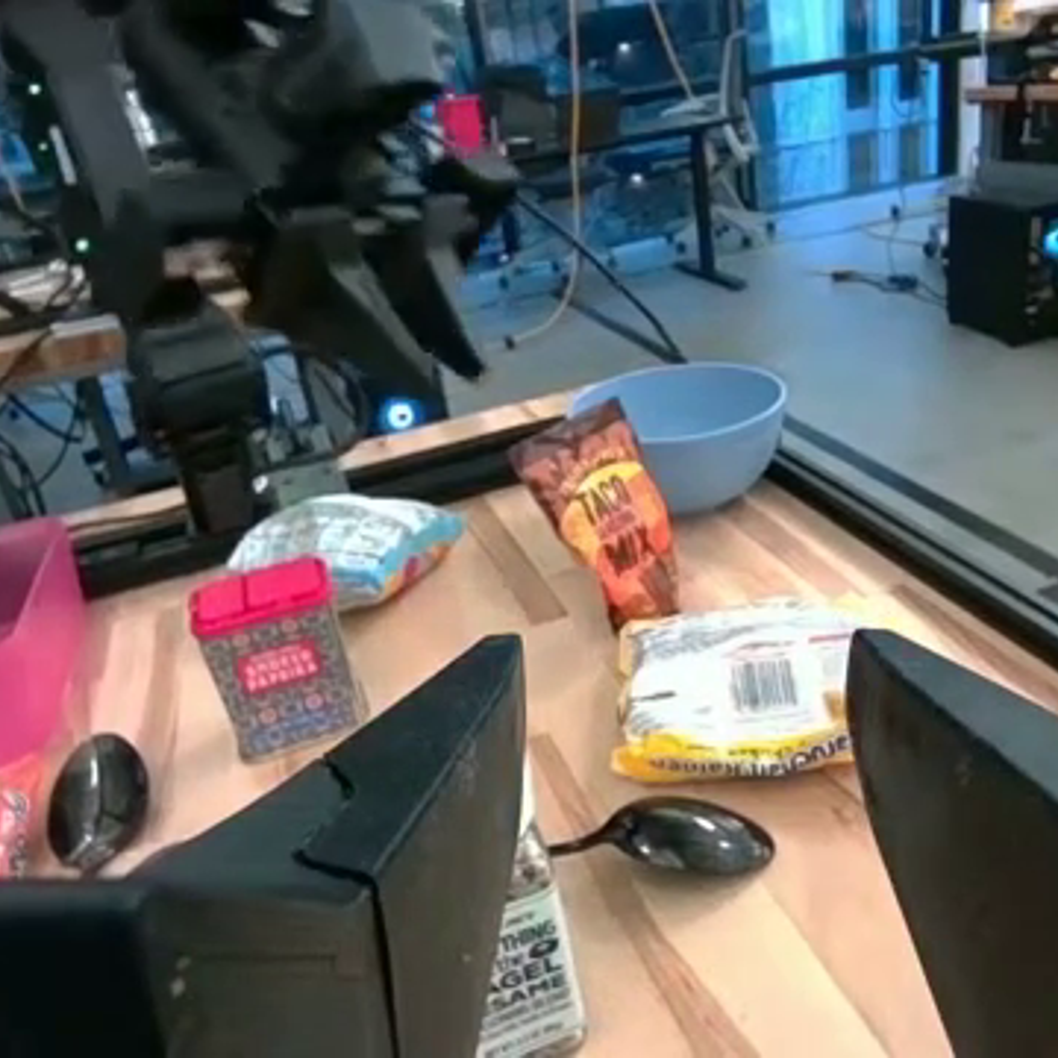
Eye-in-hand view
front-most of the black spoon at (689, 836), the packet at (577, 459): The black spoon.
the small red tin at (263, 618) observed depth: 0.45 metres.
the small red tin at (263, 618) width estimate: 0.06 metres.
